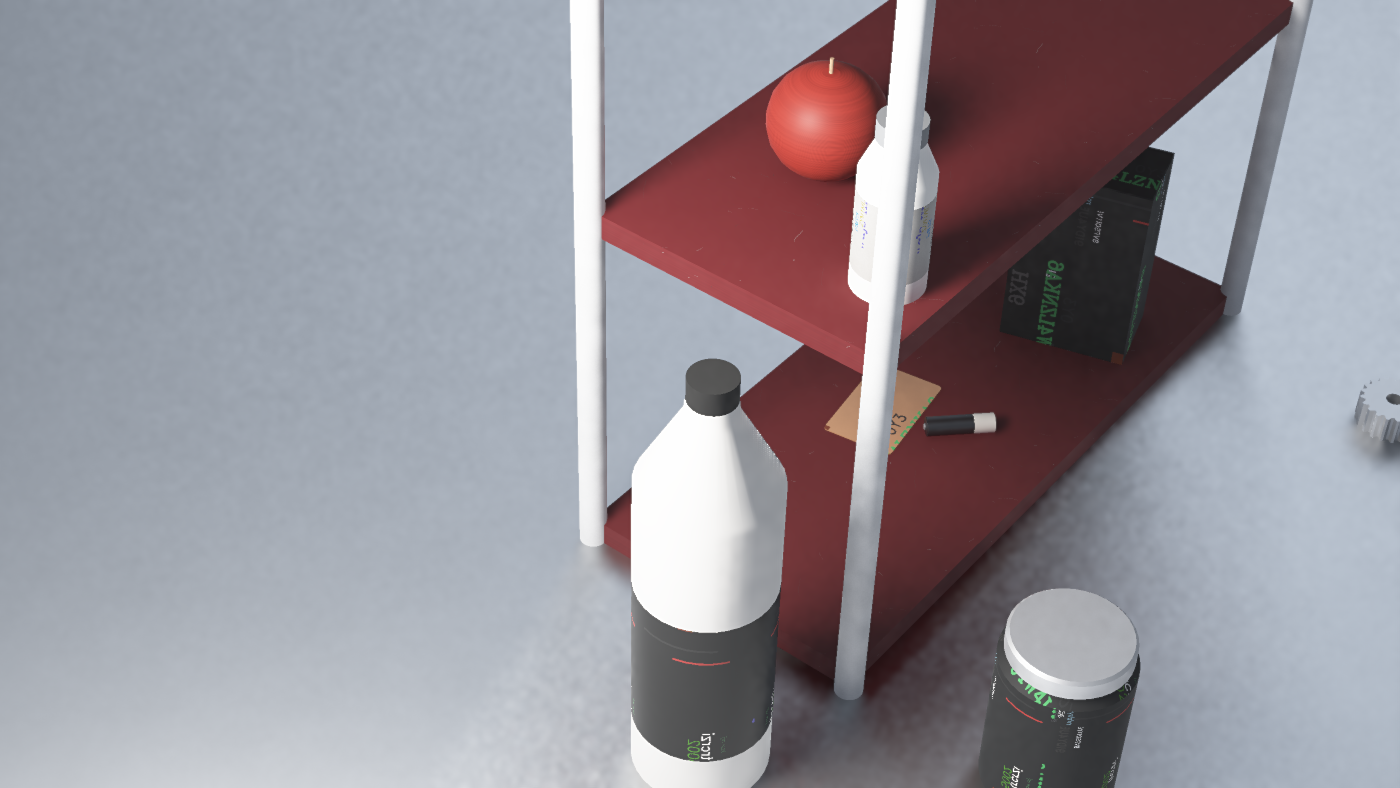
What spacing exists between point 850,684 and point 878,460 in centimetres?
19.6

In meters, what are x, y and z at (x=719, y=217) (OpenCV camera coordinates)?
(0.012, -0.108, 1.382)

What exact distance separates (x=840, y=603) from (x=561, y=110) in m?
0.632

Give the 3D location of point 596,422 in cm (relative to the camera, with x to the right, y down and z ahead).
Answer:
(-6.8, 1.9, 148.8)

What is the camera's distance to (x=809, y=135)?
136.7 cm

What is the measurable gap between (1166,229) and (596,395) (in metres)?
0.602

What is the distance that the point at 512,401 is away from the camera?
1.674 metres

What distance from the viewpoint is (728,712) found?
1346mm

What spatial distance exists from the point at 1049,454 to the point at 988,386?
0.267 ft

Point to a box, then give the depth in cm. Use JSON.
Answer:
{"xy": [1093, 267], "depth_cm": 164.8}

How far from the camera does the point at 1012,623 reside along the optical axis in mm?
1339

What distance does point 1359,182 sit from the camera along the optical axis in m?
1.906

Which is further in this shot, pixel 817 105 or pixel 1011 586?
pixel 1011 586

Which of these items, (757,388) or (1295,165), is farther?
(1295,165)

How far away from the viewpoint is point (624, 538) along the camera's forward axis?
1547 millimetres

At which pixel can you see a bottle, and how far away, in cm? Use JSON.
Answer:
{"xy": [705, 591], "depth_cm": 127.4}

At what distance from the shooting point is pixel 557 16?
2072 millimetres

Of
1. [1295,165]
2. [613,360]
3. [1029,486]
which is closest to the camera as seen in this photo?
[1029,486]

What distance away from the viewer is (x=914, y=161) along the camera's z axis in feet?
3.889
